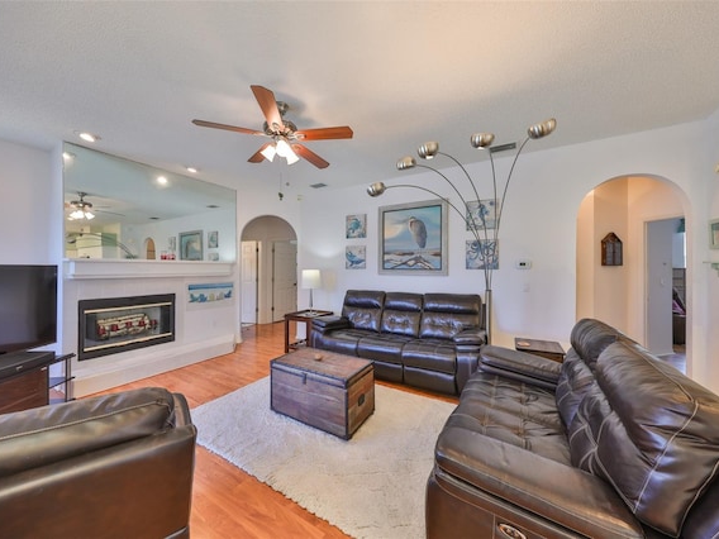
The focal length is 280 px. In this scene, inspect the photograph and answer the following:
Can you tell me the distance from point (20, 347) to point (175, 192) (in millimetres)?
2428

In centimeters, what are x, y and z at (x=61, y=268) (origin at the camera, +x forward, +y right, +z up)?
(309, -311, 1)

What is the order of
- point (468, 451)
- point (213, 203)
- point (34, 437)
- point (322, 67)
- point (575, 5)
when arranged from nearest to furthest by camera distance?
1. point (34, 437)
2. point (468, 451)
3. point (575, 5)
4. point (322, 67)
5. point (213, 203)

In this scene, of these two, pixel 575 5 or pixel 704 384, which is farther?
pixel 704 384

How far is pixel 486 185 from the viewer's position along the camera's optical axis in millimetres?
3607

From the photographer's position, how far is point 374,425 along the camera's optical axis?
2.32 meters

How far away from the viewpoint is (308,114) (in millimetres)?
2462

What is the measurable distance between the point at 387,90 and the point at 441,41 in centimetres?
54

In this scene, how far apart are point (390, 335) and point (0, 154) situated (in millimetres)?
4566

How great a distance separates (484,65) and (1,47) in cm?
295

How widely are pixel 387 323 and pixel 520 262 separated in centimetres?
181

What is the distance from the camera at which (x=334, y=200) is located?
4865mm

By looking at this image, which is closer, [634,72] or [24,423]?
[24,423]

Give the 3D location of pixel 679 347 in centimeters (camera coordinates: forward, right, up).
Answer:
(447, 523, -127)

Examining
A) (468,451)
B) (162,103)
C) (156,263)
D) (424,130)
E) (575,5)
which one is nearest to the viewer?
(468,451)

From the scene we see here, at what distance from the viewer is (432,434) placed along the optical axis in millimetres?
2190

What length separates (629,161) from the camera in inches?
111

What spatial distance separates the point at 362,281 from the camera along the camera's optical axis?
15.1 ft

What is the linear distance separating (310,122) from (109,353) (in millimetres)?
3389

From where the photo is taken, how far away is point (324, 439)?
7.02 feet

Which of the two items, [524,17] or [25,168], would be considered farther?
[25,168]

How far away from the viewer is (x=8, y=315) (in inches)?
95.0

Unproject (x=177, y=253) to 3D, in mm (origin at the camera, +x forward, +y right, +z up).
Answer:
(4186, -2595, 226)
